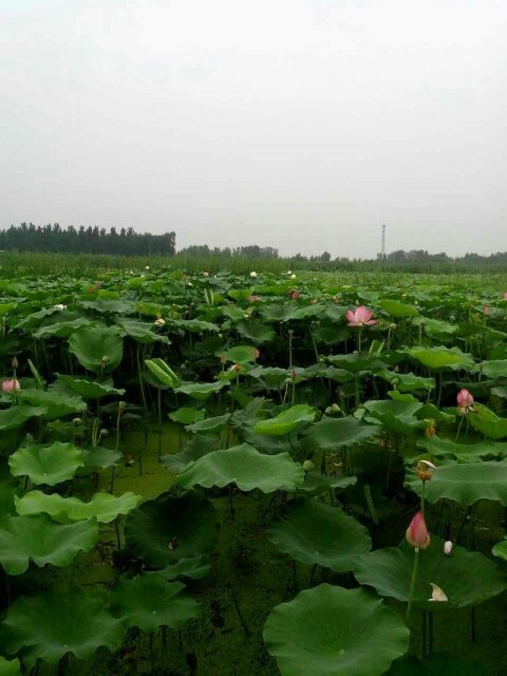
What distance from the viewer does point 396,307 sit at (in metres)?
2.97

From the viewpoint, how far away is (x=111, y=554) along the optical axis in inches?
56.3

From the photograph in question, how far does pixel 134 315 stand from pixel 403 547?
2598 mm

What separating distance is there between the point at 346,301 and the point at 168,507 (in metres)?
2.76

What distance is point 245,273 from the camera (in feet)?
31.1

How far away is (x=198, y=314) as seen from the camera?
381 cm

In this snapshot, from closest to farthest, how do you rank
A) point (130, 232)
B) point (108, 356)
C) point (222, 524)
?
point (222, 524), point (108, 356), point (130, 232)

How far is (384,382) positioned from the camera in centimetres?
276

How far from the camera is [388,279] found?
28.7ft

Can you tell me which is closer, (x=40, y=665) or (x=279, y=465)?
(x=40, y=665)

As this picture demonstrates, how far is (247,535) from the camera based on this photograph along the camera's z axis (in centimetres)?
154

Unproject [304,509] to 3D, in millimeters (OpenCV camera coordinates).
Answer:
(116, 391, 1281)

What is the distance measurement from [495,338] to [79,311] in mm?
2246

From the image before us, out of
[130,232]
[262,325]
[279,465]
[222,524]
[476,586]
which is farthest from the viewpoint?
[130,232]

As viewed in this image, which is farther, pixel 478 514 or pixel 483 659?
pixel 478 514

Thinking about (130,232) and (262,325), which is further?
(130,232)

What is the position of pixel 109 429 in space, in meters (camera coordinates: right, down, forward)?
(-0.59, 0.38, 2.32)

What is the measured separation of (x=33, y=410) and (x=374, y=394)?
1.63 m

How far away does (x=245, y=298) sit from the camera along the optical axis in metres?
3.98

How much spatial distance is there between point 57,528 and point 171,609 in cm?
27

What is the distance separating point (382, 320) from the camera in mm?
2992

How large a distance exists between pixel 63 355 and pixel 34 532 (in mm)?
1919

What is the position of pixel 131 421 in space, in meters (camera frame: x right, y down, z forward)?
(-0.52, 0.35, 2.38)
